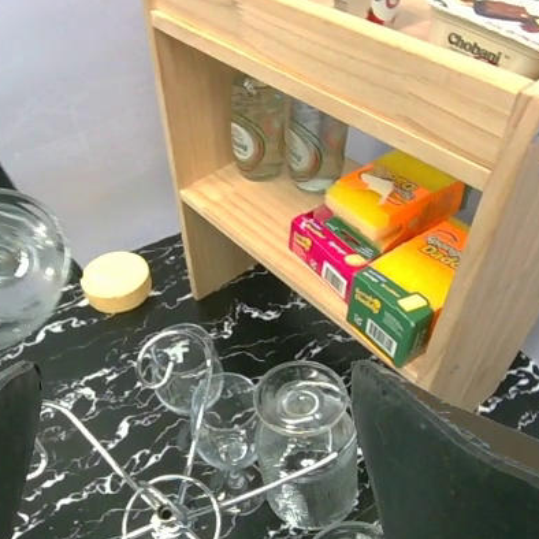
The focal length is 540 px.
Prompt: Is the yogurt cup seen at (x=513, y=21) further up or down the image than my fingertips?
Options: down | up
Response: up

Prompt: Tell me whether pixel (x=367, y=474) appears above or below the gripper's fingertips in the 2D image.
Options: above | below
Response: below

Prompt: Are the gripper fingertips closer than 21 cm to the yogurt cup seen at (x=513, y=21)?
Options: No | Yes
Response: No

